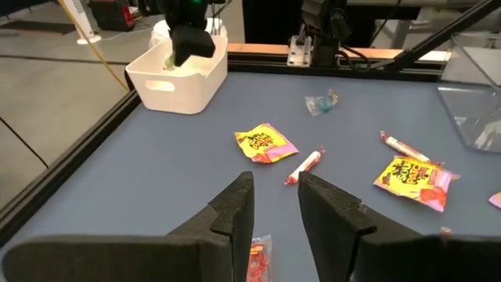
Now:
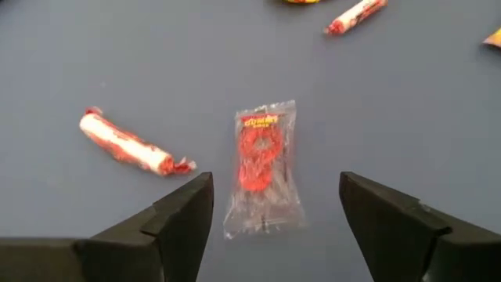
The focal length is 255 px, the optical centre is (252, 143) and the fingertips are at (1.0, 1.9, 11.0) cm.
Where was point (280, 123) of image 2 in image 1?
[263, 250]
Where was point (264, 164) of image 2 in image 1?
[257, 278]
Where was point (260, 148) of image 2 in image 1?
[254, 268]
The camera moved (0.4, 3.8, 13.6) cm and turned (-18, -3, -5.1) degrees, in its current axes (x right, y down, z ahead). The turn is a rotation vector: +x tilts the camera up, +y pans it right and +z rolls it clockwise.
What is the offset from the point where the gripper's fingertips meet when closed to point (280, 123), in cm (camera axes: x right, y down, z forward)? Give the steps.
In image 1: (263, 250)
Lens distortion: small
Corrected for the turn = (263, 250) rotated by (18, 3, 5.1) degrees = (270, 166)
Disparity in y = 166 − 123 = 43 px
Pixels from centre = 166 − 143 = 23 px
Depth = (focal length × move down − pixels from centre × move ahead) / disparity = (255 × 3.8 − 23 × 13.6) / 43 = (969 − 312.8) / 43 = 656.2 / 43 = 15.3 cm
Right of the camera = (x − centre x) × depth / focal length = (280 − 252) × 15.3 / 255 = 1.7 cm
Down from the camera = (y − centre y) × depth / focal length = (123 − 143) × 15.3 / 255 = -1.2 cm
Offset = (right, down, depth) − fingertips = (1.7, -1.2, 15.3) − (1.0, 1.9, 11.0) = (0.7, -3.1, 4.3) cm
Between the fingers? no
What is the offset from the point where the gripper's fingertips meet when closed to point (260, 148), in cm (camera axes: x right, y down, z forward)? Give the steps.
In image 1: (254, 268)
Lens distortion: small
Corrected for the turn = (254, 268) rotated by (18, 3, 5.1) degrees = (260, 180)
Disparity in y = 180 − 148 = 32 px
Pixels from centre = 180 − 143 = 37 px
Depth = (focal length × move down − pixels from centre × move ahead) / disparity = (255 × 3.8 − 37 × 13.6) / 32 = (969 − 503.2) / 32 = 465.8 / 32 = 14.6 cm
Right of the camera = (x − centre x) × depth / focal length = (260 − 252) × 14.6 / 255 = 0.5 cm
Down from the camera = (y − centre y) × depth / focal length = (148 − 143) × 14.6 / 255 = 0.3 cm
Offset = (right, down, depth) − fingertips = (0.5, 0.3, 14.6) − (1.0, 1.9, 11.0) = (-0.5, -1.6, 3.6) cm
Between the fingers? no
